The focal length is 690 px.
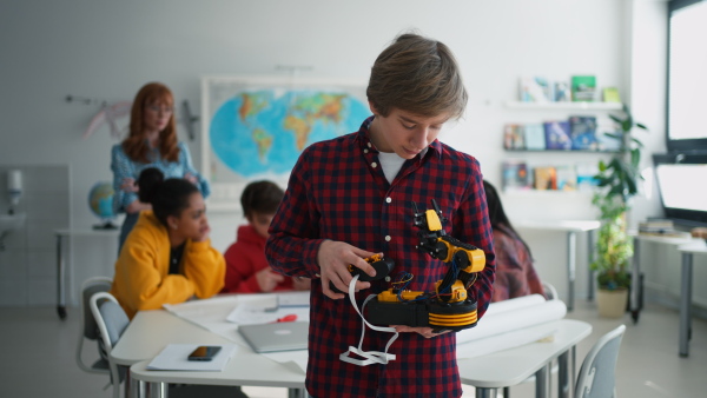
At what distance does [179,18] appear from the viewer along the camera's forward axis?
564cm

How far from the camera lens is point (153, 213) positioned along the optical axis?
2717 mm

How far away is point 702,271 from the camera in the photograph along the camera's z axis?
17.0 ft

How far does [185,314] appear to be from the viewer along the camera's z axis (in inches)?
91.9

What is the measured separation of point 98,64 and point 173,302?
369cm

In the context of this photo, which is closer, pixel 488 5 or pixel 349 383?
pixel 349 383

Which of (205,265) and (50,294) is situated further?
(50,294)

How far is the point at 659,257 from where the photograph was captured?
5855 millimetres

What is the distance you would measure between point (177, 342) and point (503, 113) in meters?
4.48

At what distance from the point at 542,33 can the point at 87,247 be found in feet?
13.9

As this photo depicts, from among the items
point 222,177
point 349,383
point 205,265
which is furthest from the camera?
point 222,177

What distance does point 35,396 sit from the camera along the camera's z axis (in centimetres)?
343

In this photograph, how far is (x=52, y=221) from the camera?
5641mm

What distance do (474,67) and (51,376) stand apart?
157 inches

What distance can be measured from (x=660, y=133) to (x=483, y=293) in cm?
535

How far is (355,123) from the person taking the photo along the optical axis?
5664mm

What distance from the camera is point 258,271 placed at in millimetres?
3068

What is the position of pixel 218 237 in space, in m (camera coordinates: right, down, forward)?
(-1.11, 0.32, 5.70)

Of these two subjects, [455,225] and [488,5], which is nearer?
[455,225]

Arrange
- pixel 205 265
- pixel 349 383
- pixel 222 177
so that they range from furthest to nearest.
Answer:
pixel 222 177, pixel 205 265, pixel 349 383

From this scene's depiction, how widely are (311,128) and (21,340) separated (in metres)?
2.62

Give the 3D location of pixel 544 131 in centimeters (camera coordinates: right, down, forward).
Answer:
(165, -58, 596)

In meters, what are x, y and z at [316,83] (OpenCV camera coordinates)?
(-0.30, -0.94, 5.60)
